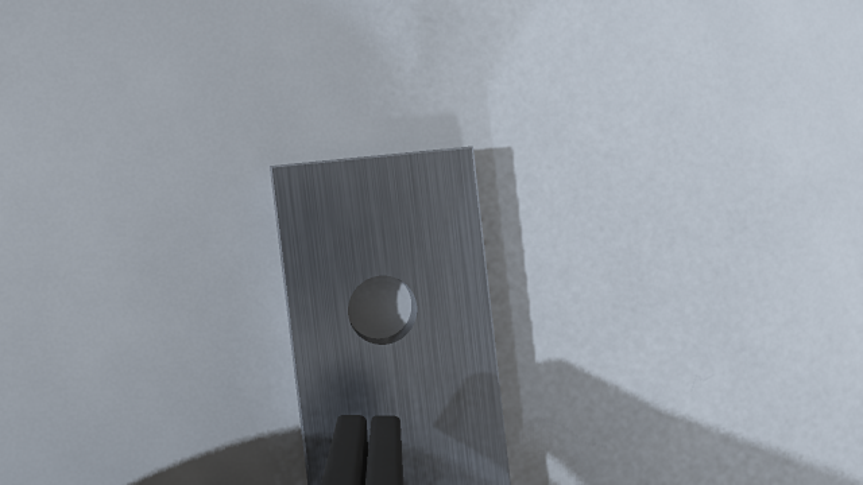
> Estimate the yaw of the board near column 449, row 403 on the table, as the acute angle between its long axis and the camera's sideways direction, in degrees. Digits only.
83
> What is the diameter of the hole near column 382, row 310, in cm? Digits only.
1.4
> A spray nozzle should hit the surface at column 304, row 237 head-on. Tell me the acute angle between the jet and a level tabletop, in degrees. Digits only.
90
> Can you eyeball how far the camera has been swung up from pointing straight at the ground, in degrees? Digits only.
9
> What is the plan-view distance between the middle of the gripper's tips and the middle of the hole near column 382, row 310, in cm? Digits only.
2.1
